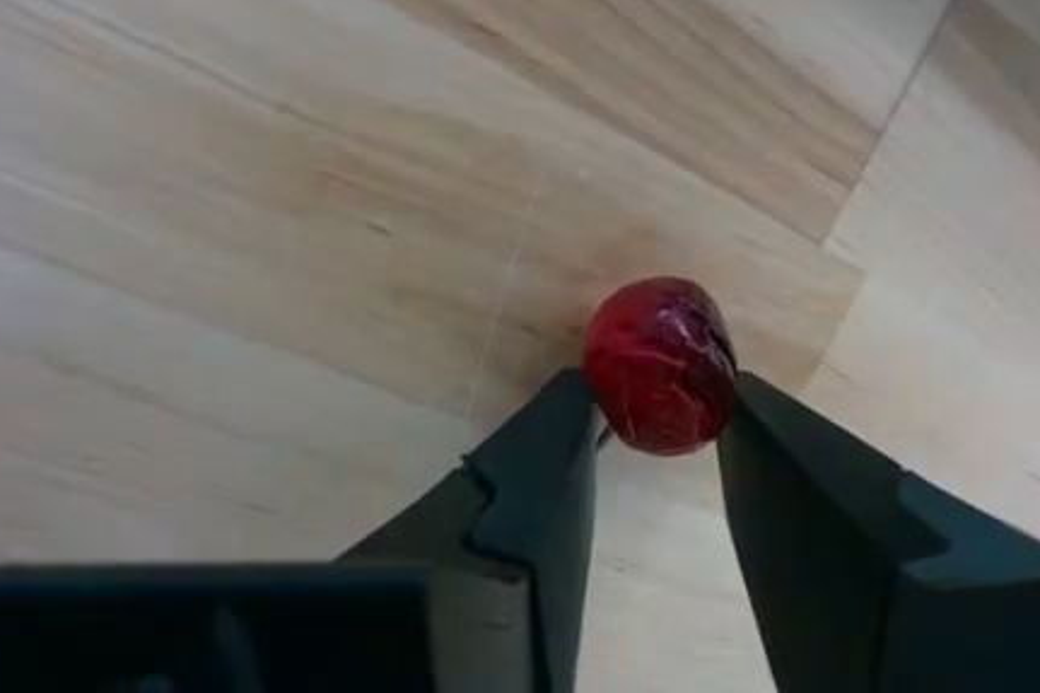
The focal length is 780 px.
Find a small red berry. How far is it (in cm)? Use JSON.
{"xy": [657, 360], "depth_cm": 10.0}
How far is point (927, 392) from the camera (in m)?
0.130
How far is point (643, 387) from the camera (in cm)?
10.1
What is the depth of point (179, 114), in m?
0.089
